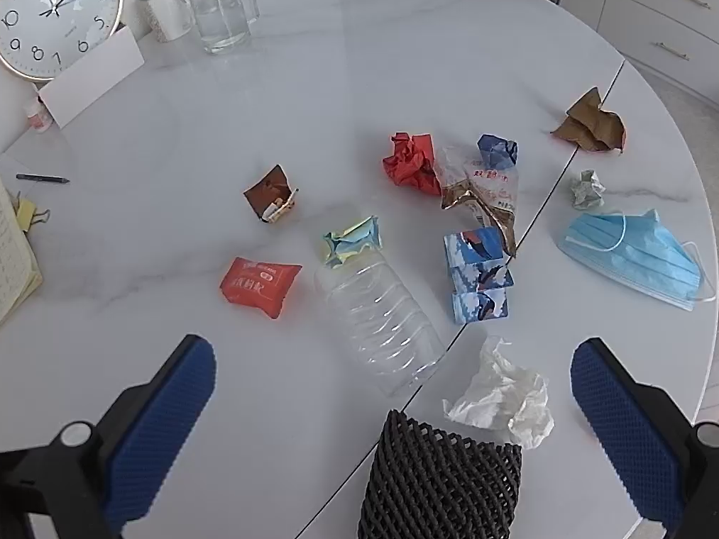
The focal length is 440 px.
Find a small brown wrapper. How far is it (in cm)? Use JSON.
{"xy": [271, 197], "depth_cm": 44.1}
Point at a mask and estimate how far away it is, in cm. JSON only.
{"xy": [634, 252], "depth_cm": 36.5}
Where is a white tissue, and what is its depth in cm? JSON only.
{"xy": [507, 399], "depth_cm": 31.1}
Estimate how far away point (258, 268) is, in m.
0.389
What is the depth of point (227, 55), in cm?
63.1
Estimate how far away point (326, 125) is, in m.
0.522
